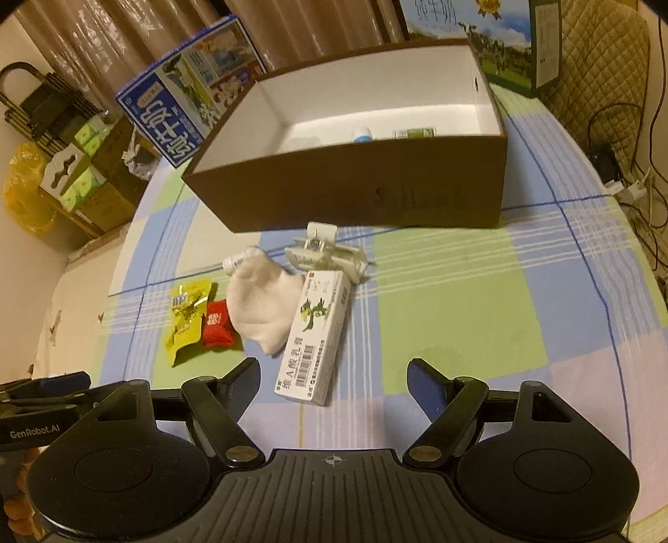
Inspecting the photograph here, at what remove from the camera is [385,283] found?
0.308m

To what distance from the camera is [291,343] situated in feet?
0.921

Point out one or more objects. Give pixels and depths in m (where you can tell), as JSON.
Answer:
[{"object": "ointment box", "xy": [315, 338], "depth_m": 0.274}, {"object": "small blue-capped bottle", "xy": [360, 135]}]

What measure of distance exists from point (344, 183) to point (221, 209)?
6.67 inches

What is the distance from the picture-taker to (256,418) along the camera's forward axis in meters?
0.281

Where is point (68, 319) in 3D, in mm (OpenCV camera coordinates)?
(-1216, 135, 1045)

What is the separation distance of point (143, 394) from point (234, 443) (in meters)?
0.034

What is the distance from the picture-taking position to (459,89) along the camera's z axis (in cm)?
36.7

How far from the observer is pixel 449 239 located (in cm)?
30.6

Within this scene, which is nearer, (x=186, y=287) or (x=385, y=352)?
(x=385, y=352)

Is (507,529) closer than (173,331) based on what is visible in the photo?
Yes

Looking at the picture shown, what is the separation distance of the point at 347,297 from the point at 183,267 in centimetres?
26.7

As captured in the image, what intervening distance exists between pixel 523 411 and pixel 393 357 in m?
0.205

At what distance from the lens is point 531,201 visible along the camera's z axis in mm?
290

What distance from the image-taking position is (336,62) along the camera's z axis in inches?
14.63

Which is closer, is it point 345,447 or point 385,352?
point 345,447

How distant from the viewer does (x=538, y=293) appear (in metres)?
0.247

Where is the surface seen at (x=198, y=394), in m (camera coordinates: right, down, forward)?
(-0.040, 0.031, 0.082)
